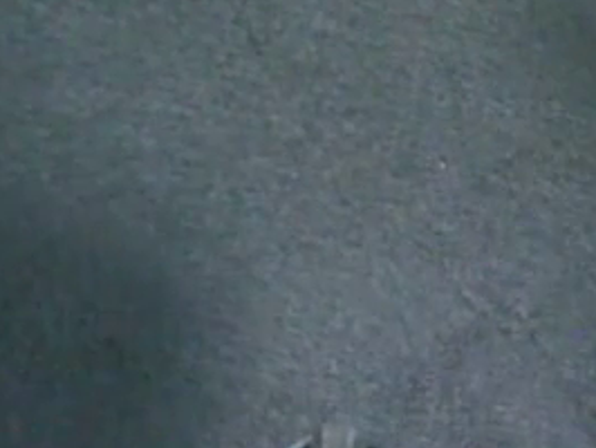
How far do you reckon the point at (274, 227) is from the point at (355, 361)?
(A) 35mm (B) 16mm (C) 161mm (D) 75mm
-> A
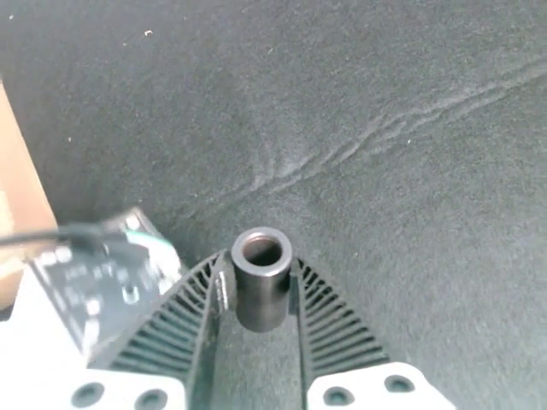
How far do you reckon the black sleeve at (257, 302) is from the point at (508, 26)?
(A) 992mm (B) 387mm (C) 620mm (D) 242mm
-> D
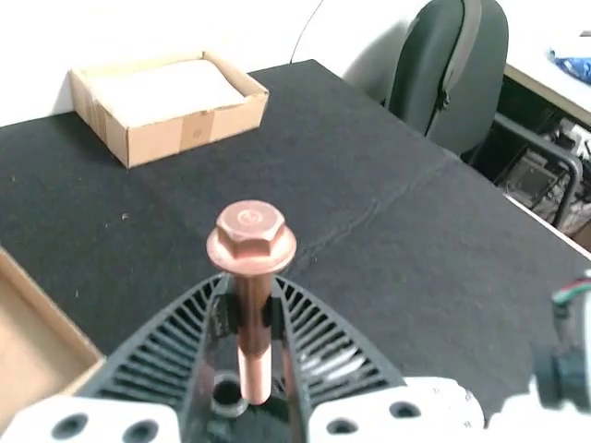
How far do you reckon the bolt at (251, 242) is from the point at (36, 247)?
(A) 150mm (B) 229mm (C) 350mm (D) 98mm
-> C
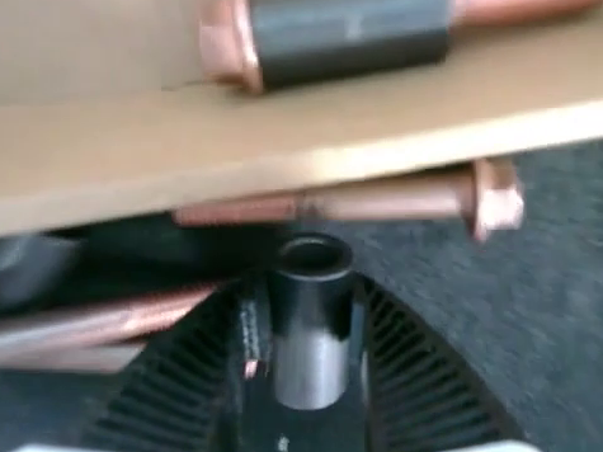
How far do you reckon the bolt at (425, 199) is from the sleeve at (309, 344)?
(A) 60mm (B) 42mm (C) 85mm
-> B
